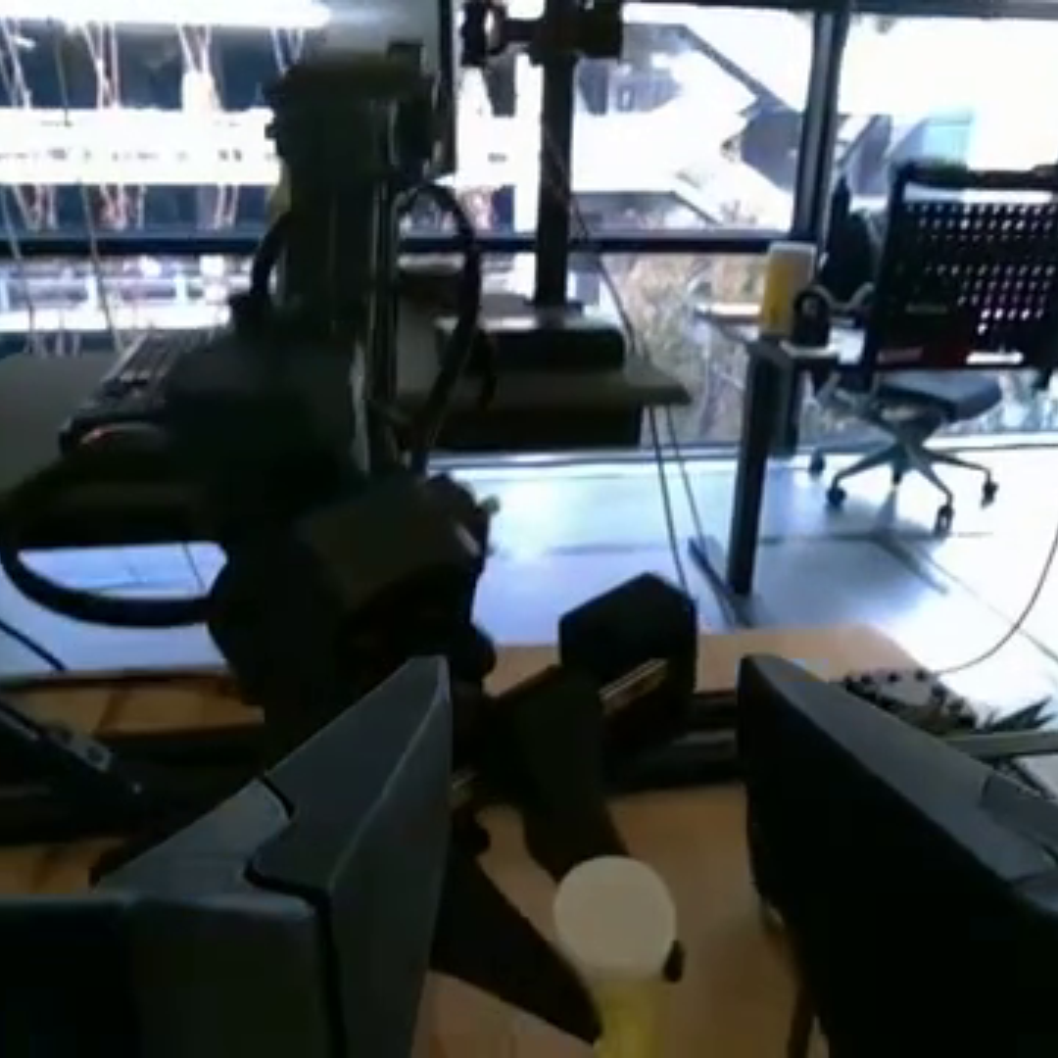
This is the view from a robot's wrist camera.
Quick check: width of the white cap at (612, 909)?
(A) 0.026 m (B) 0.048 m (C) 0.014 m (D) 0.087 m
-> A
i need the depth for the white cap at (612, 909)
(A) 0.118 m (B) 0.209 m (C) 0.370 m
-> B
